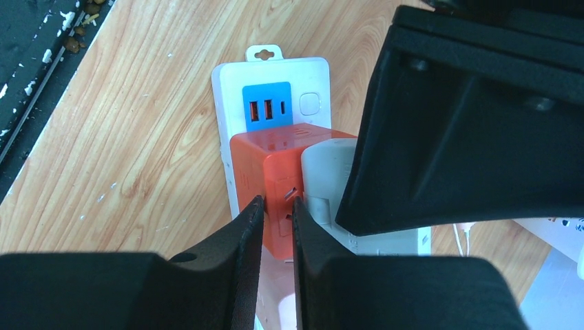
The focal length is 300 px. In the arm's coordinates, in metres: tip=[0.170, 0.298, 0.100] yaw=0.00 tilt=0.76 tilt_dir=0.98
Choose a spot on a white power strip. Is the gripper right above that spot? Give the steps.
White power strip: at (303, 72)
Going straight down, the gripper lands at: (277, 202)
Gap right in the image ≈ 0.043 m
Gap up in the image ≈ 0.065 m
Image right, in the arm's axes = (cos(yaw), sin(yaw)) = (cos(0.00), sin(0.00)) = (1.000, 0.000)
Image up, in the arm's axes = (-sin(yaw), cos(yaw)) = (0.000, 1.000)
Move = gap right × image right + gap up × image up = 0.043 × (1.000, 0.000) + 0.065 × (0.000, 1.000) = (0.043, 0.065) m
Goal = tip + move = (0.170, 0.298) + (0.043, 0.065) = (0.213, 0.363) m
Distance to move = √(0.043² + 0.065²) = 0.078 m
Lined up (within 0.02 m)? 0.078 ≥ 0.02, so no
